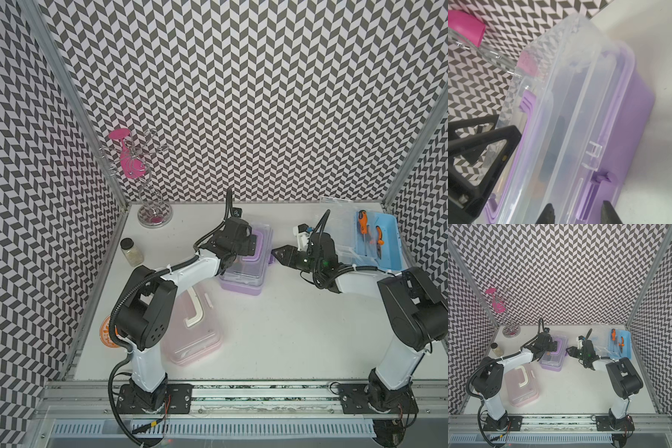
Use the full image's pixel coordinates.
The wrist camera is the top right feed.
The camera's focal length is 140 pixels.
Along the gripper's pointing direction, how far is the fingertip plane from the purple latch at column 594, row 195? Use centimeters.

2.6

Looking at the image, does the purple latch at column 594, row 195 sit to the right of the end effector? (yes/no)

yes

